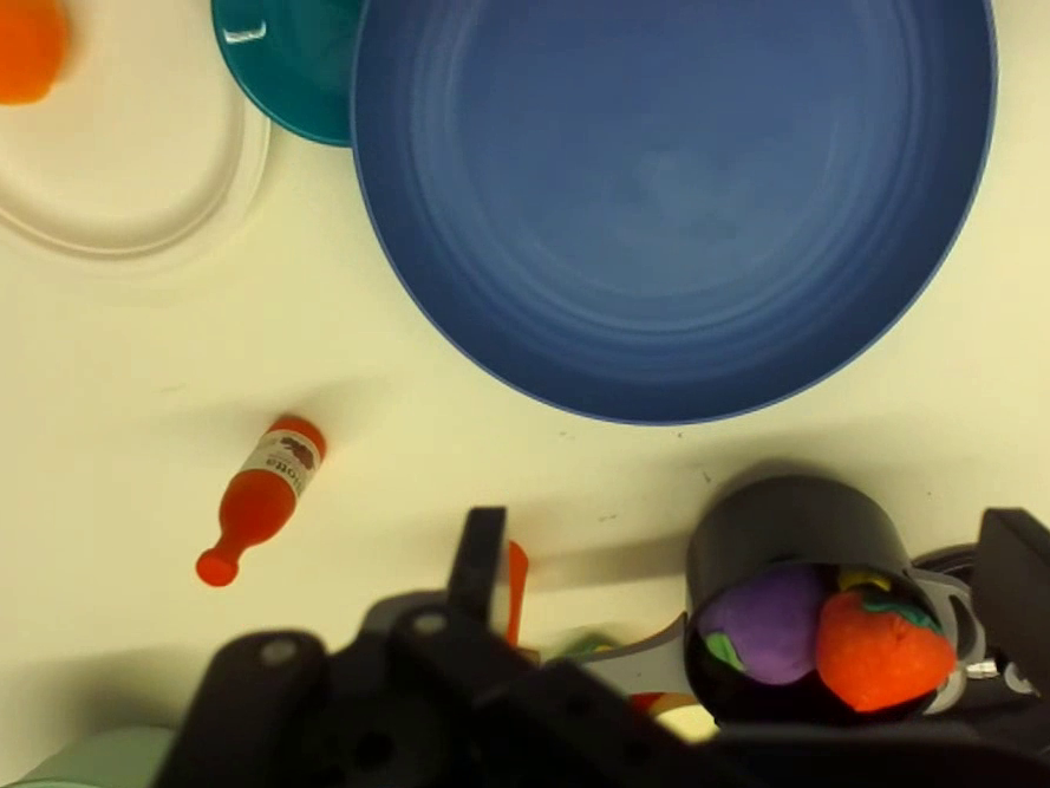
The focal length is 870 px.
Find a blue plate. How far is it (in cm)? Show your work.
Location: (671, 213)
Endpoints: (367, 213), (967, 213)
Apparent span = 967 - 367 = 600 px
Real span: about 24.6 cm
Distance from the camera = focal length * real span / apparent span = 870 * 24.6 / 600 = 35.7 cm
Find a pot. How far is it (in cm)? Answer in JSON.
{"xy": [796, 519], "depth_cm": 39.3}
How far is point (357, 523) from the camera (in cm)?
48.2
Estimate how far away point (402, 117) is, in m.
0.365
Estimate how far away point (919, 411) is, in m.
0.423
